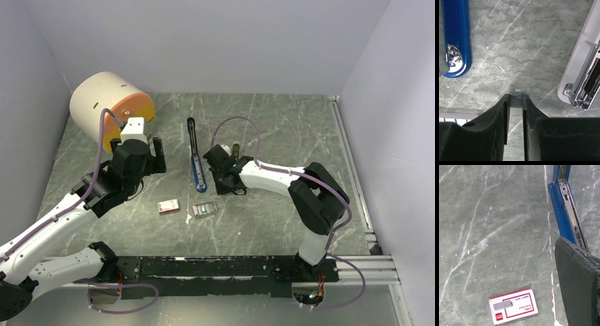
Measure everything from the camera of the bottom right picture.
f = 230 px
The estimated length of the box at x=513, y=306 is 7 cm.
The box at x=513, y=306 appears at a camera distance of 34 cm.
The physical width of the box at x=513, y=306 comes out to 4 cm.
